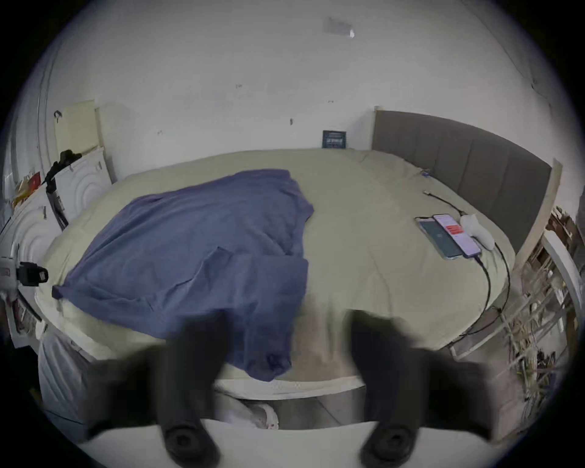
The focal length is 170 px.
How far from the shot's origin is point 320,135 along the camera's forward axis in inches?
42.55

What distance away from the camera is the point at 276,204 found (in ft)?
1.287

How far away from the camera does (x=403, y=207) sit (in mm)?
402

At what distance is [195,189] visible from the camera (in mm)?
484

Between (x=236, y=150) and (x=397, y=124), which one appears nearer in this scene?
(x=397, y=124)

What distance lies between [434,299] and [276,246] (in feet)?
0.905

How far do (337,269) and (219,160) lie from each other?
2.974 feet

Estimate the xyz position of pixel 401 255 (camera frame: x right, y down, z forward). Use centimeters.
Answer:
(19.9, 3.9, 27.5)

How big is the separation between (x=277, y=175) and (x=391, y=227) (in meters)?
0.356

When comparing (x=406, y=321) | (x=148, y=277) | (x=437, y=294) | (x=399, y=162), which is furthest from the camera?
(x=399, y=162)

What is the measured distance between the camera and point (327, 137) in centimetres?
109.3

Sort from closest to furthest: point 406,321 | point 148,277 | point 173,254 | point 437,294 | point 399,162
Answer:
1. point 406,321
2. point 437,294
3. point 148,277
4. point 173,254
5. point 399,162

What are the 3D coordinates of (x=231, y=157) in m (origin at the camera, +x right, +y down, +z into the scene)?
(-0.359, -0.452, 0.908)

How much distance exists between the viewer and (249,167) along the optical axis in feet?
2.182

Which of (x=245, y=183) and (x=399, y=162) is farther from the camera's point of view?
(x=399, y=162)

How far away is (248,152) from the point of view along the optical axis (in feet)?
3.314

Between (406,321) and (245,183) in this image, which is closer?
(406,321)

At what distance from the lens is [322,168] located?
2.039 ft

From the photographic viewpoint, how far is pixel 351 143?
3.687 ft

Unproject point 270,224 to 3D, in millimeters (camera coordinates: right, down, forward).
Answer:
(-44, -20, 338)

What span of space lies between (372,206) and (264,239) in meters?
0.286

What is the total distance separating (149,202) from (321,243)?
1.785 feet

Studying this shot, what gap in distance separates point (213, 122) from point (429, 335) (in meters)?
1.384
